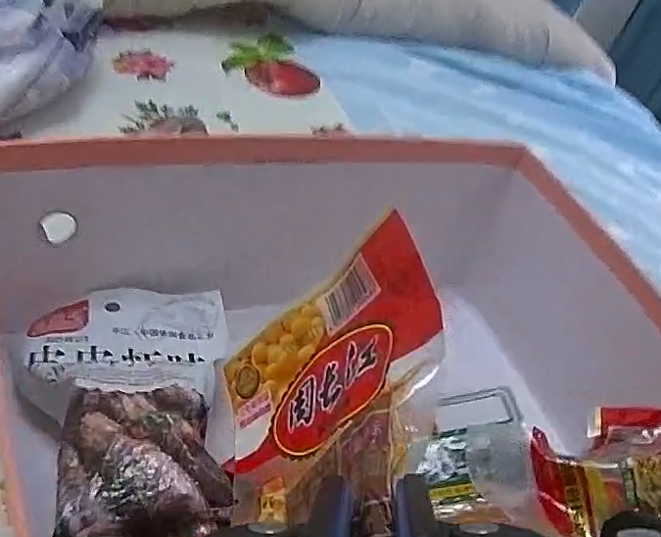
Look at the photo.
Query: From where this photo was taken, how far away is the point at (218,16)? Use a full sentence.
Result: Measured from the camera, the point at (218,16) is 70.1 centimetres away.
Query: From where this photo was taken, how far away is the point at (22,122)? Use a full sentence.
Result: Measured from the camera, the point at (22,122) is 48.6 centimetres away.
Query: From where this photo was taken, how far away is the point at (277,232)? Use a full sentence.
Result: Measured from the camera, the point at (277,232) is 39.1 centimetres away.
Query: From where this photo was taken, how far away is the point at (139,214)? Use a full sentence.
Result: Measured from the camera, the point at (139,214) is 34.6 centimetres away.
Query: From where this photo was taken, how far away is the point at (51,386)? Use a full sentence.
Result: Measured from the camera, the point at (51,386) is 30.7 centimetres away.
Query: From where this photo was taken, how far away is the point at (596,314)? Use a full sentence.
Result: Measured from the camera, the point at (596,314) is 38.0 centimetres away.
